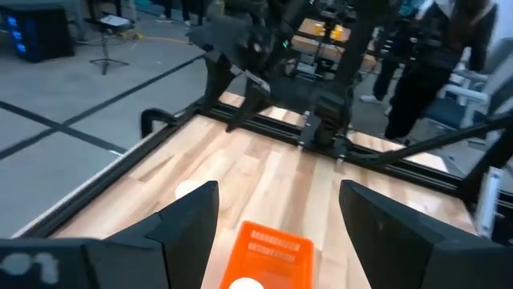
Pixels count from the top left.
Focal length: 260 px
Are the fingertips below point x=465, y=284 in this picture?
No.

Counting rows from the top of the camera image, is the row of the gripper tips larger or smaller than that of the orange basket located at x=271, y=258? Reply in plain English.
The row number is smaller for the gripper tips.

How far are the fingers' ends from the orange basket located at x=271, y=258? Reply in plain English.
The straight-line distance between the gripper tips and the orange basket is 34.4 cm.

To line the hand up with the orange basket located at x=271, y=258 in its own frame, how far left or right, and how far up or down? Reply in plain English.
In the gripper frame, pointing the fingers straight at the orange basket located at x=271, y=258 calls for a shift of 1.0 cm to the right and 25.3 cm down.

